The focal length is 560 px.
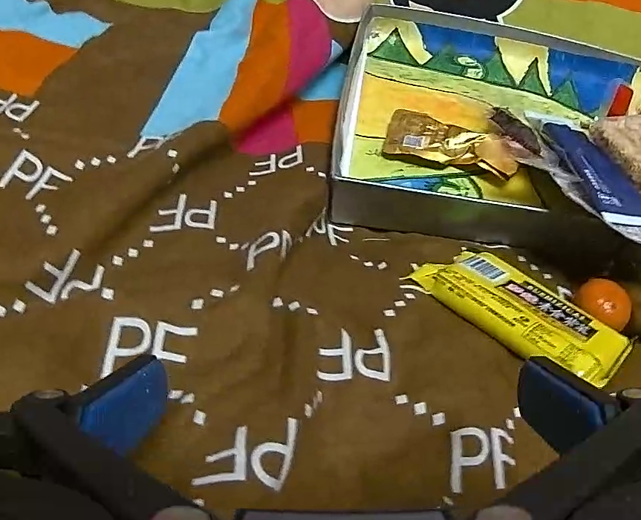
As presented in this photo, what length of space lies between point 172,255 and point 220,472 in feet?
0.410

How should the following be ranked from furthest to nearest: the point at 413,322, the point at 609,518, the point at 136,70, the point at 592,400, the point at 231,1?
the point at 231,1
the point at 136,70
the point at 413,322
the point at 592,400
the point at 609,518

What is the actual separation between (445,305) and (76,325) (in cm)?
16.6

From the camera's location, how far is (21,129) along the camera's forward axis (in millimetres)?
272

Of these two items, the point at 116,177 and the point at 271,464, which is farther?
the point at 116,177

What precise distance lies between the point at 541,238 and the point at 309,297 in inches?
6.02

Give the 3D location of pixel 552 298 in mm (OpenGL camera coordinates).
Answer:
(116, -20, -258)

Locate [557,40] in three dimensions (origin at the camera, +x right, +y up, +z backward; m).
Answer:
(0.223, 0.206, -0.455)

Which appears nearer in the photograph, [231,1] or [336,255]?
[336,255]

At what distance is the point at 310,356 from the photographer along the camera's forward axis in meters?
0.215

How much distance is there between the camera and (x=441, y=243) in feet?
1.025

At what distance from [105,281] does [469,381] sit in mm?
164

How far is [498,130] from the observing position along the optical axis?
374 mm

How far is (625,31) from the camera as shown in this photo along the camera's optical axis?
0.491 m

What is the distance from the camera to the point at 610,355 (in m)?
0.224

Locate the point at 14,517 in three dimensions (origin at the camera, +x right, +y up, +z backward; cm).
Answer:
(-3.8, -3.3, -5.6)

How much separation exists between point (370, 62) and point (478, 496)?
375mm

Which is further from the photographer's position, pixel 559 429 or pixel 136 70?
pixel 136 70

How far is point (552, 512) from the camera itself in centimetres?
6.1

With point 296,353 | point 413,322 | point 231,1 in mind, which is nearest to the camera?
point 296,353

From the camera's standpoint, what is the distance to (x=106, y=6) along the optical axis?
410 millimetres

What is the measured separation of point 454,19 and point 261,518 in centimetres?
48.7

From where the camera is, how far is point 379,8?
0.457 m
